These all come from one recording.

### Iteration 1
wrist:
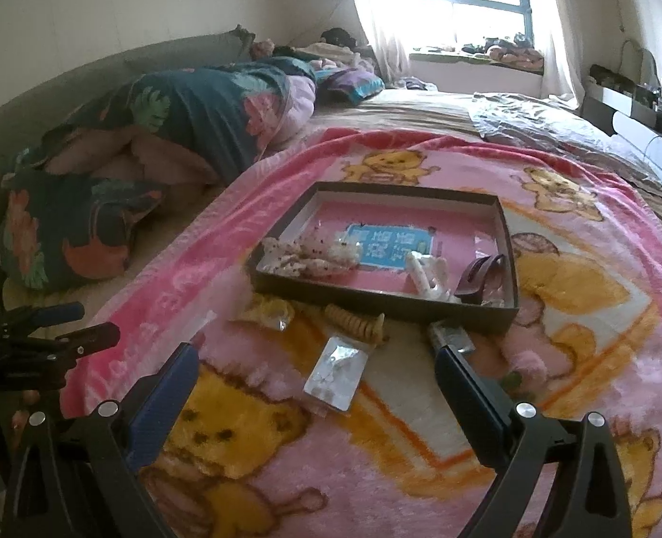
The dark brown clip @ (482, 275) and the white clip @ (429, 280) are 6 cm apart.

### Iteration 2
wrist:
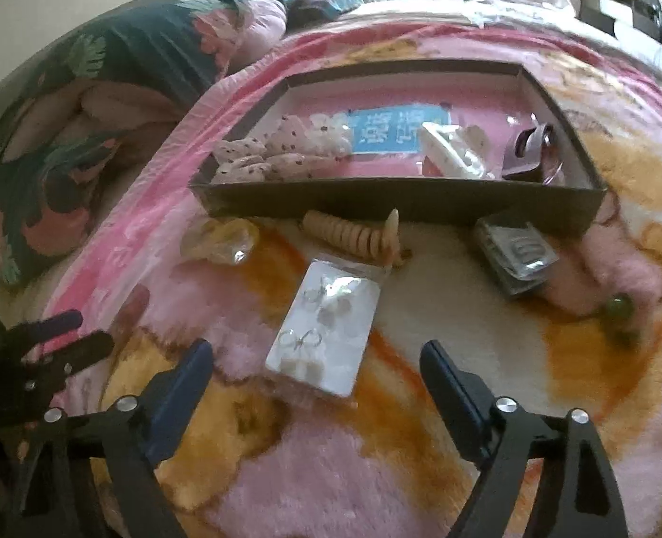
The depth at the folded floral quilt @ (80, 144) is 34 cm.

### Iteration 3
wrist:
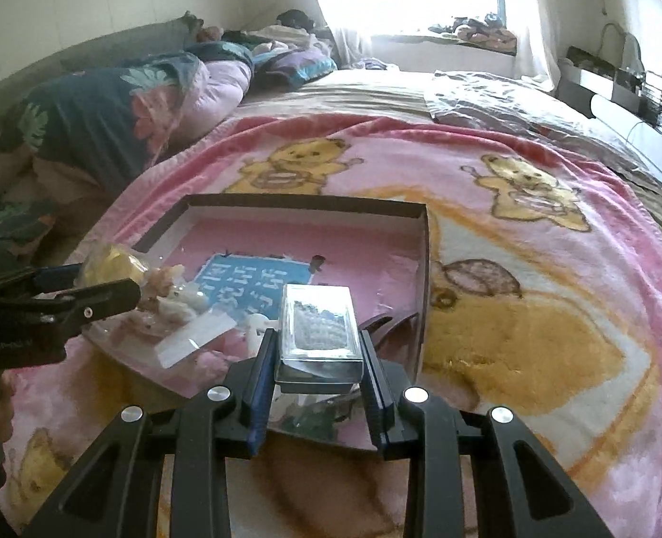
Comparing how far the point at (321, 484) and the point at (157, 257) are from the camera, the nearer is the point at (321, 484).
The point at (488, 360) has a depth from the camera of 19 cm.
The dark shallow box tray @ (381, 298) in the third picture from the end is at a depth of 27 cm.
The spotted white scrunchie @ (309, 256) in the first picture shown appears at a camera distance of 35 cm.
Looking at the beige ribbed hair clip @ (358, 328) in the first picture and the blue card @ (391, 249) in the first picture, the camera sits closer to the beige ribbed hair clip.
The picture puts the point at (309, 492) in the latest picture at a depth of 14 cm.
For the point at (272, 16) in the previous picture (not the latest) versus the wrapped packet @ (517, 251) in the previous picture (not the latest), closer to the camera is the wrapped packet @ (517, 251) in the previous picture (not the latest).
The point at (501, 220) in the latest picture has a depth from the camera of 30 cm.
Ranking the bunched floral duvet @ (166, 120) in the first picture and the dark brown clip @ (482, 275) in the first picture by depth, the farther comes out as the bunched floral duvet.
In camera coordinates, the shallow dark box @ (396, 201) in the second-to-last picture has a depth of 16 cm.
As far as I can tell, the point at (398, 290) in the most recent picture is 24 cm from the camera.
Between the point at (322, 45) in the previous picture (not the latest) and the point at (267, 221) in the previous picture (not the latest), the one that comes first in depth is the point at (267, 221) in the previous picture (not the latest).
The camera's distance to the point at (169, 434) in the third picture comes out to 6 cm.
